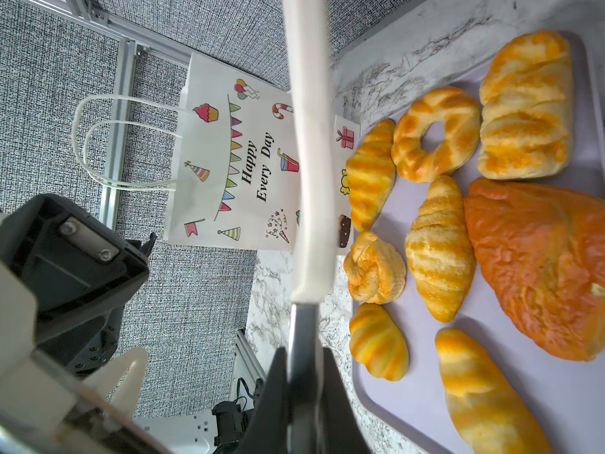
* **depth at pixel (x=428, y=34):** 330 millimetres
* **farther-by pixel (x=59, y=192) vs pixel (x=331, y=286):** 531 millimetres
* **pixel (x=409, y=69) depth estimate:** 352 millimetres
